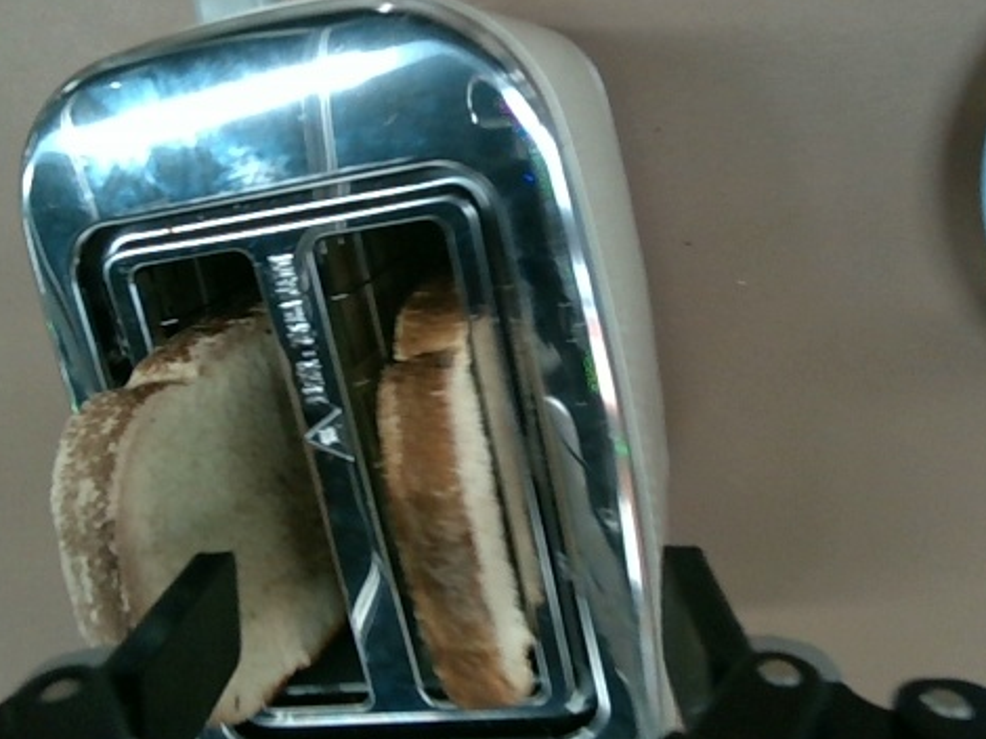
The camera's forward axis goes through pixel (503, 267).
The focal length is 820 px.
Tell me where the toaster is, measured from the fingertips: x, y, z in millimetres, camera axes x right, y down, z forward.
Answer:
(-40, -89, 33)
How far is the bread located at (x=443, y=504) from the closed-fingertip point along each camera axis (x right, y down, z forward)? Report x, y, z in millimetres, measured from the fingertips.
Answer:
(-3, -8, 20)
